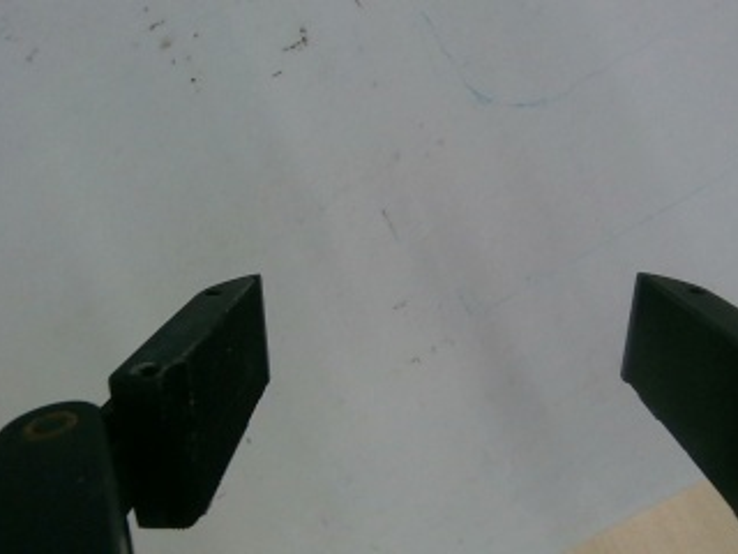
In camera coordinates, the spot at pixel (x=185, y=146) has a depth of 246 mm.
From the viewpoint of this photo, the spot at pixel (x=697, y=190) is 222 mm away.
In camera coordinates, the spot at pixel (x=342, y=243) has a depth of 239 mm.
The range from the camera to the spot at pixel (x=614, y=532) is 236 mm.
